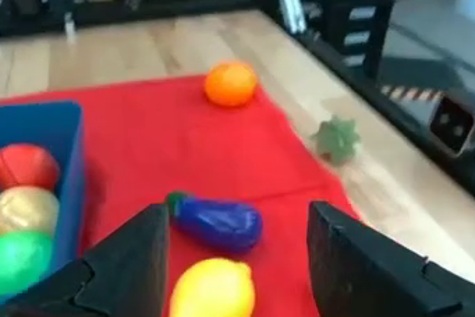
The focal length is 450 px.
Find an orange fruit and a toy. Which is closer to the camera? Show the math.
Orange fruit: pixel (230, 81), depth ≈ 45.8 cm
Toy: pixel (212, 298), depth ≈ 23.5 cm
Comparison: 23.5 < 45.8
Answer: toy
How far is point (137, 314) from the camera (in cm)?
7.4
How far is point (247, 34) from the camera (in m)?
0.647
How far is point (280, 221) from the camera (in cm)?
32.9
